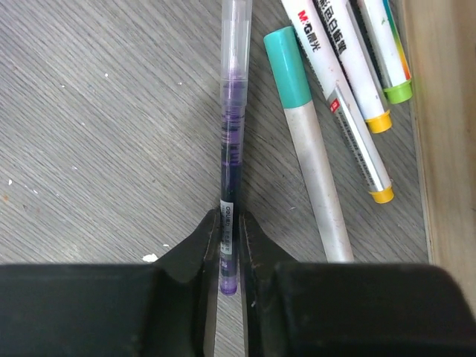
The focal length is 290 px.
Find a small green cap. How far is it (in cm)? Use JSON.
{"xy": [281, 46], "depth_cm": 11.3}
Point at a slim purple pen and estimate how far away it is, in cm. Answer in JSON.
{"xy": [232, 139], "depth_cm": 12.4}
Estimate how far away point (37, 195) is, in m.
0.15
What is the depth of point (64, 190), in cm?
15.0
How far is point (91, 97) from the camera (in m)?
0.13
